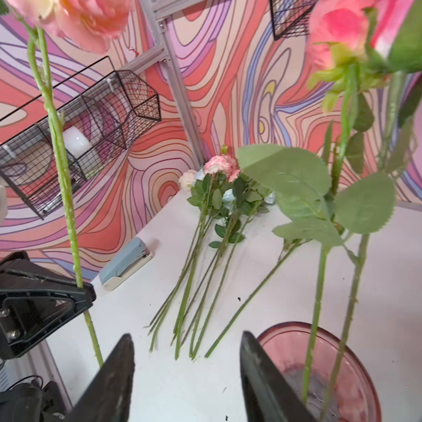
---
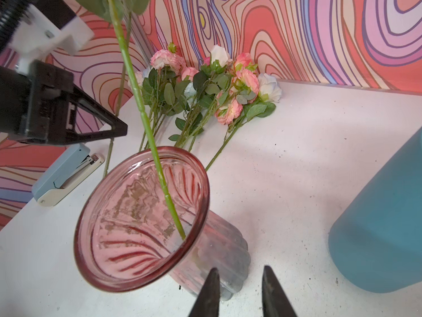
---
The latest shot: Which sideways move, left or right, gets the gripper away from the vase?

right

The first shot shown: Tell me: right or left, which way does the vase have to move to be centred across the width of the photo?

left

